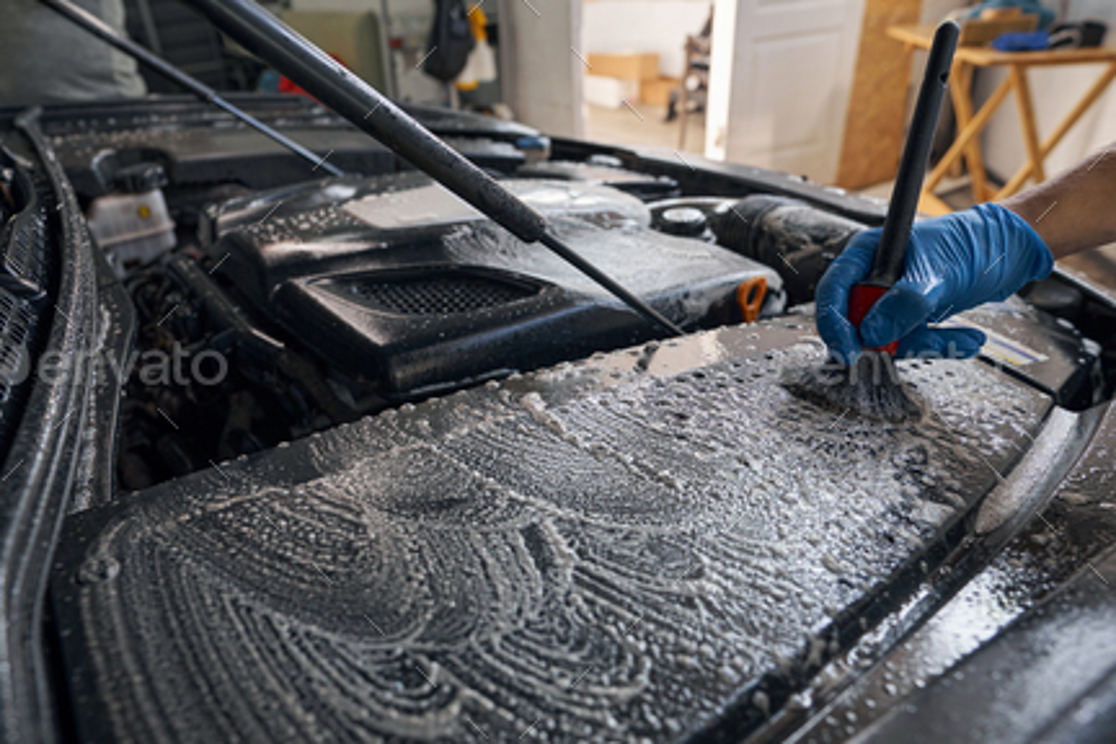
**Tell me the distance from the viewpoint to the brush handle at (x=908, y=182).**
Maybe 20.6 in.

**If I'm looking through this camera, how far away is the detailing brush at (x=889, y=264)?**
21.8 in from the camera.

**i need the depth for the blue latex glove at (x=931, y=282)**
It's about 22.5 in away.

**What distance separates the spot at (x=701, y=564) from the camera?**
16.1 in from the camera.

